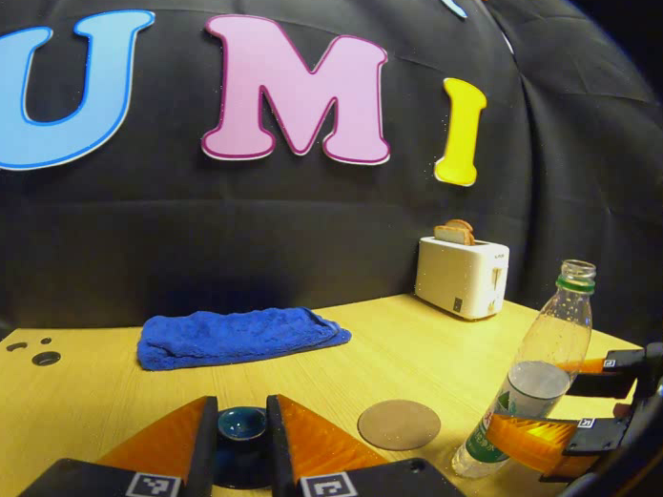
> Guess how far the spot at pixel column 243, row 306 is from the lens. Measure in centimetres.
54.1 centimetres
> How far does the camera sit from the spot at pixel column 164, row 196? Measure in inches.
15.9 inches
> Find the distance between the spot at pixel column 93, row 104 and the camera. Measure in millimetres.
286 millimetres
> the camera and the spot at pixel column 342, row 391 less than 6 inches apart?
No
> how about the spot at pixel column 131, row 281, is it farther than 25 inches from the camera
No
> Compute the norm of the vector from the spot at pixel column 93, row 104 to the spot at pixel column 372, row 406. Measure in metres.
0.595 metres
